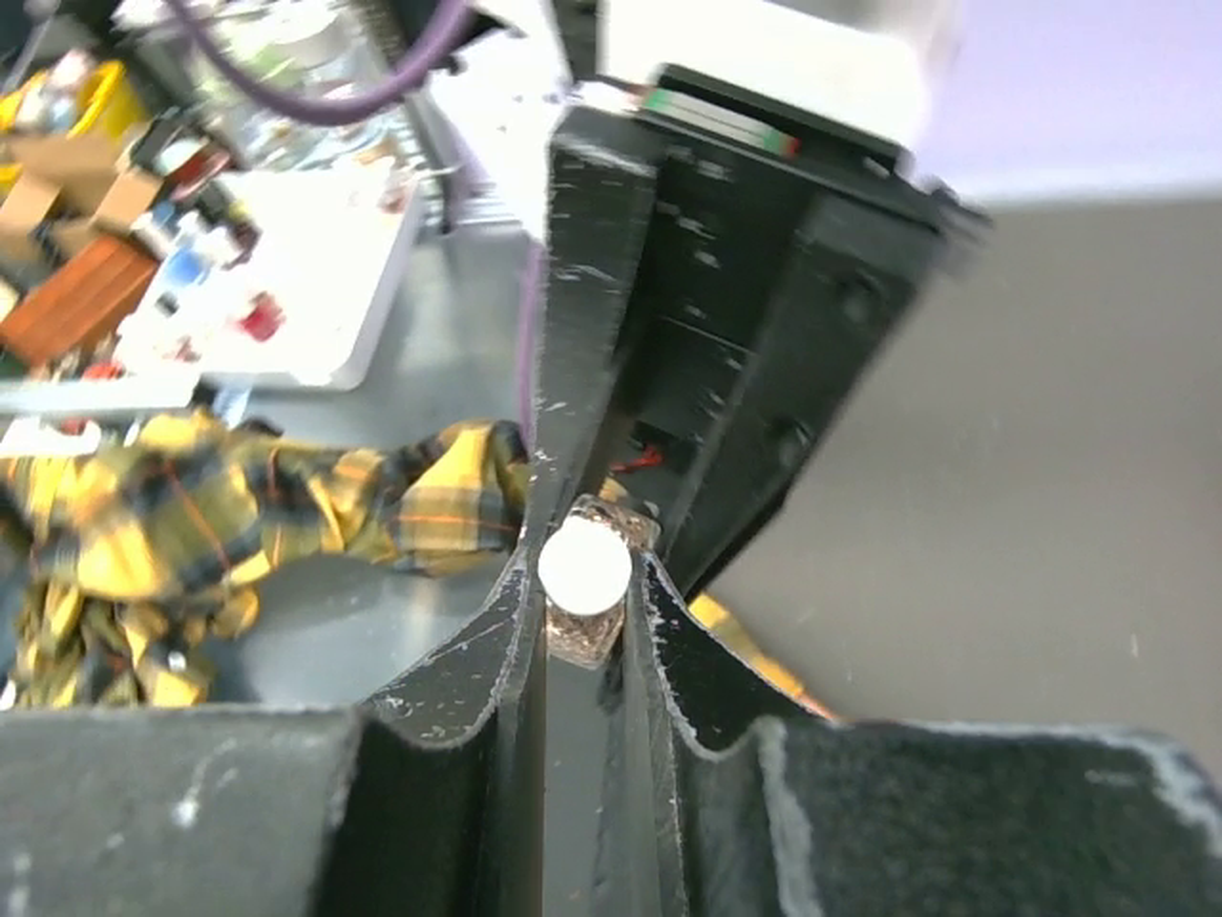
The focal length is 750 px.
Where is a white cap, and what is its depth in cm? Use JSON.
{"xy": [583, 558], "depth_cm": 13.4}
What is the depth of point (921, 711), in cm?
49.8
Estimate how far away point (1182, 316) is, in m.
0.59
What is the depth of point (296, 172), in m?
0.82
